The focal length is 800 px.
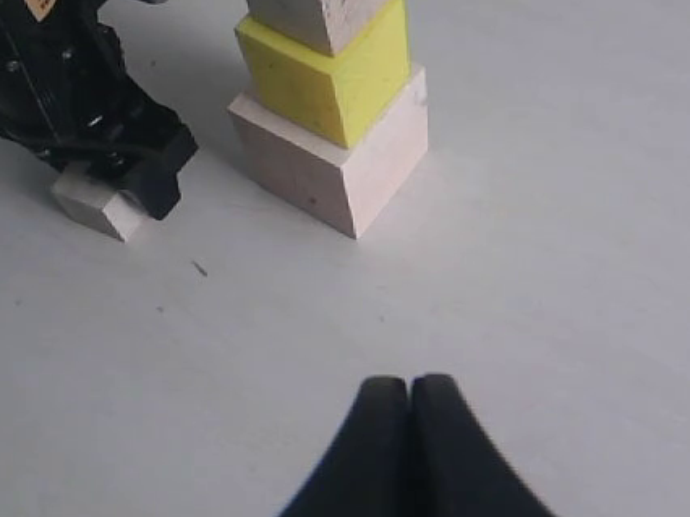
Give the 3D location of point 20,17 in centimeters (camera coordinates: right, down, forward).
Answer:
(-14.7, -11.0, 37.2)

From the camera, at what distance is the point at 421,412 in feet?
0.338

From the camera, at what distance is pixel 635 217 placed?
1.551ft

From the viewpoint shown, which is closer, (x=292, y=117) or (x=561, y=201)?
(x=292, y=117)

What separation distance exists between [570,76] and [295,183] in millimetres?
205

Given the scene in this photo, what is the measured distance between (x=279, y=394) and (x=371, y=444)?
36.4 centimetres

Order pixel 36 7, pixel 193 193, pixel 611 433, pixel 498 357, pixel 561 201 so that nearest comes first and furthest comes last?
pixel 36 7 → pixel 611 433 → pixel 498 357 → pixel 561 201 → pixel 193 193

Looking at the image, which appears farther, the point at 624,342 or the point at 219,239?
the point at 219,239

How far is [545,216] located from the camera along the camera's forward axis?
482 mm

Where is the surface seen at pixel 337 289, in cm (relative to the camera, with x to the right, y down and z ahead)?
(-0.4, 1.8, 47.8)

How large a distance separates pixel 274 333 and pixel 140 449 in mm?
94

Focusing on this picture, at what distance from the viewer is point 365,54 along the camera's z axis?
388 millimetres

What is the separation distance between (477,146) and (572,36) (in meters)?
0.116

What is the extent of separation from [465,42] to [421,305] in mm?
206

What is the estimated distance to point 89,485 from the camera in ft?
1.456

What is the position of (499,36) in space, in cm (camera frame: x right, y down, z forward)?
(11.0, -15.8, 55.5)

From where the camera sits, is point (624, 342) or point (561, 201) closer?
point (624, 342)

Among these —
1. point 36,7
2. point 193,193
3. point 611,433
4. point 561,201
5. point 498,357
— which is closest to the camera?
point 36,7

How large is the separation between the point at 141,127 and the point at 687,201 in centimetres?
32.6

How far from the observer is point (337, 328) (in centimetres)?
46.6

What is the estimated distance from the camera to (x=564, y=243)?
0.471 metres

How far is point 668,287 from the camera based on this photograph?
17.67 inches

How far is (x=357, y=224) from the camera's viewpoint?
1.571 ft
